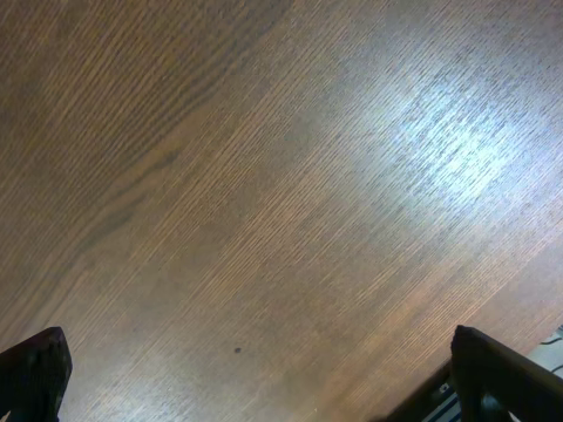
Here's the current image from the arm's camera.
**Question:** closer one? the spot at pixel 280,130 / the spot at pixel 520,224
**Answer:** the spot at pixel 280,130

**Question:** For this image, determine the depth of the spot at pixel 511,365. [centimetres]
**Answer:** ~7.6 cm

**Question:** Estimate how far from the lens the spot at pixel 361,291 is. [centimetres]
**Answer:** ~30.7 cm

